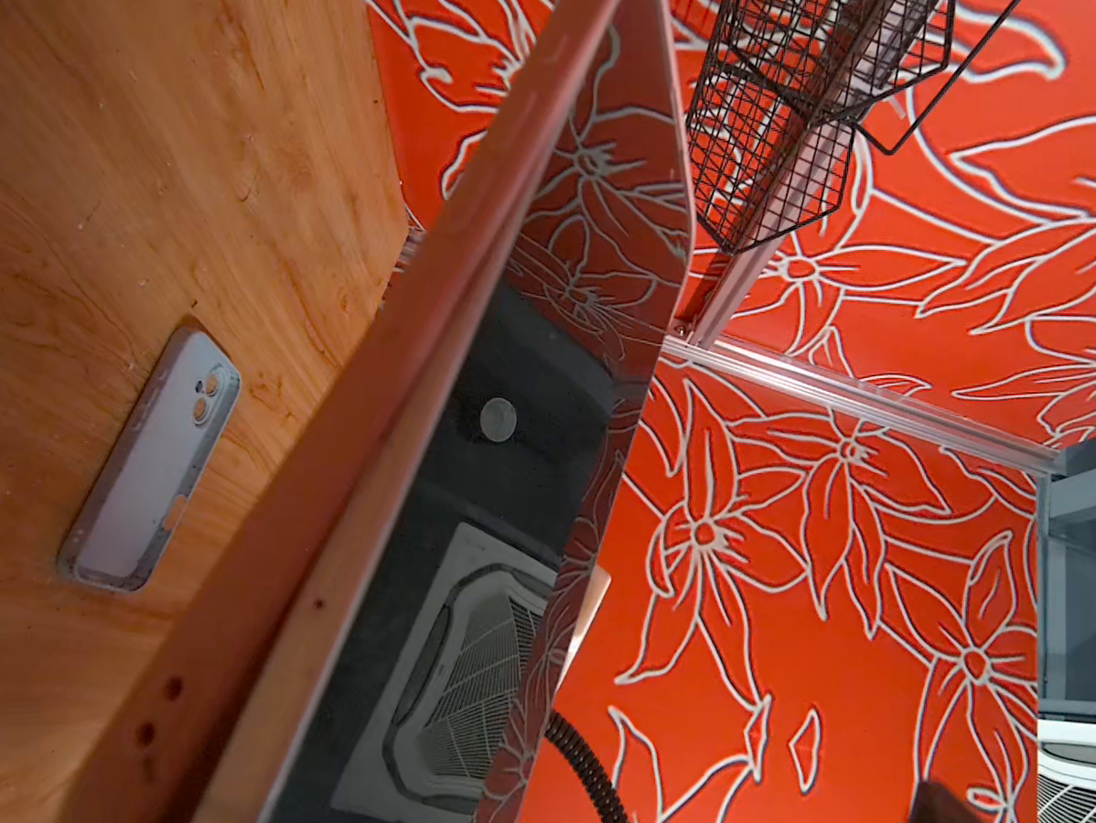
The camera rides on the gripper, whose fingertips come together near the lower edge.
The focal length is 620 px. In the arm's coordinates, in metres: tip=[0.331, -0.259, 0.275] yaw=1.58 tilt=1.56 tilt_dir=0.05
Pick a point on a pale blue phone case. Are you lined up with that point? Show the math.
Pale blue phone case: at (153, 468)
Where the gripper would land, going straight down: left of the picture
Offset right in the picture ≈ -0.145 m (measured in the arm's xy plane; from this camera angle, the point appears right of the landing spot)
Offset up in the picture ≈ -0.280 m
Picture right, in the arm's axes = (cos(yaw), sin(yaw)) = (cos(1.58), sin(1.58)) = (-0.009, 1.000)
Picture up, in the arm's axes = (-sin(yaw), cos(yaw)) = (-1.000, -0.009)
Move = offset right * picture right + offset up * picture up = -0.145 * (-0.009, 1.000) + (-0.280) * (-1.000, -0.009) = (0.281, -0.142) m
New position = tip + move = (0.331, -0.259) + (0.281, -0.142) = (0.612, -0.401) m
Length of the move = sqrt(0.281^2 + (-0.142)^2) = 0.315 m
Lined up (within 0.02 m)? 0.315 >= 0.02, so no
